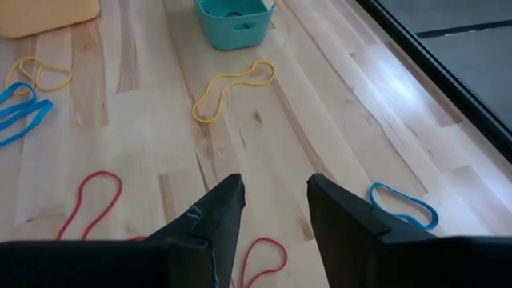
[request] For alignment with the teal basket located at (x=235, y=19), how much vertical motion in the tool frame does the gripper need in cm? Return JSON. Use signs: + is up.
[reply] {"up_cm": 8.8}
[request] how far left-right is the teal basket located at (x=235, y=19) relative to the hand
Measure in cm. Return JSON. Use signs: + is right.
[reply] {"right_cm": -3.5}
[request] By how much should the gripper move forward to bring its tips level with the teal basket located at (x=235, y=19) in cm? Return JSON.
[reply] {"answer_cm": 27.8}
